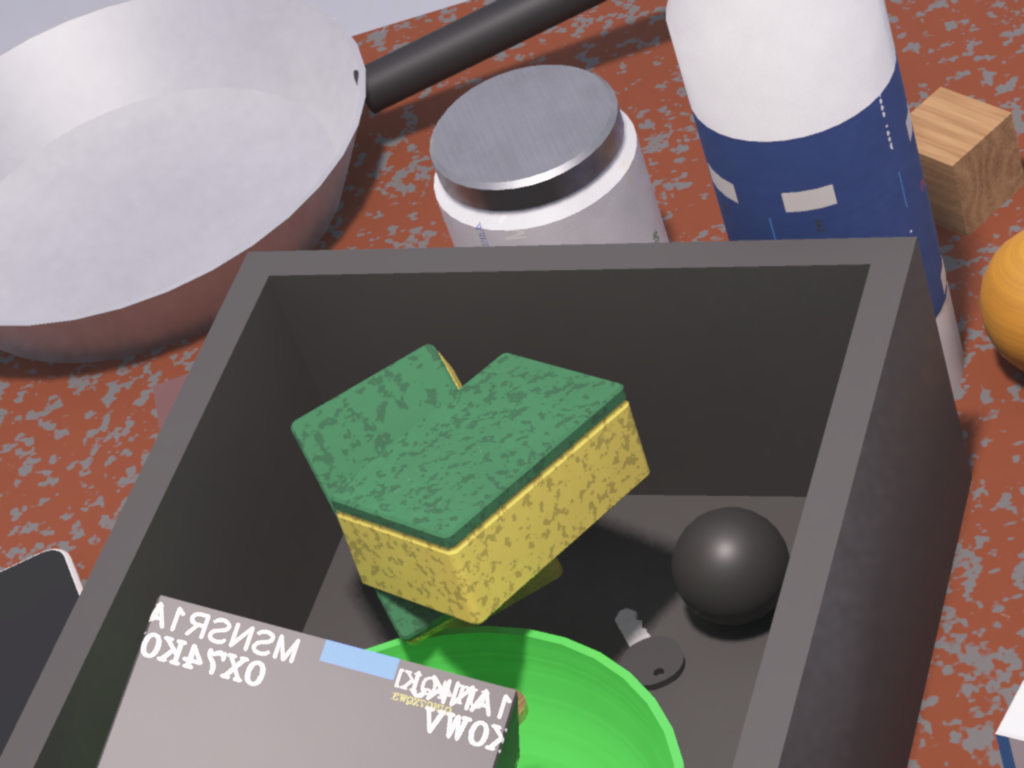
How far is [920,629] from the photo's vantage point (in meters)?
1.01

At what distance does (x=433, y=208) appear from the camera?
1.30m

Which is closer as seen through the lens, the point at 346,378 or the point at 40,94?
the point at 346,378

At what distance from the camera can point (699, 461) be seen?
110.4 cm

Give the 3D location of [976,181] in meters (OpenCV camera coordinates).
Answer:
(0.188, -0.082, 1.181)

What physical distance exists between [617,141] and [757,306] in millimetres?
140

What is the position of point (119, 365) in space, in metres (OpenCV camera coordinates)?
(-0.172, -0.008, 1.278)

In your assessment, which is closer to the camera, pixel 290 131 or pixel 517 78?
pixel 517 78

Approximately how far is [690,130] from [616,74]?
0.06 m

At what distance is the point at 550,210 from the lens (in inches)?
44.97

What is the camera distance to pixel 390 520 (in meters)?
0.98

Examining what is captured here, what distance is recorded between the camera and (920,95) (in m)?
1.27

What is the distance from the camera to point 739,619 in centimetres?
104.5

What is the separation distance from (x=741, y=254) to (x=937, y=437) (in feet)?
0.32

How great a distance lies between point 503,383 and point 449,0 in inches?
68.59

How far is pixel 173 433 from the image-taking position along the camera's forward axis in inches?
41.03

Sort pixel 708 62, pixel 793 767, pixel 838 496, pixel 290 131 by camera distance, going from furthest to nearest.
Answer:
1. pixel 290 131
2. pixel 708 62
3. pixel 838 496
4. pixel 793 767
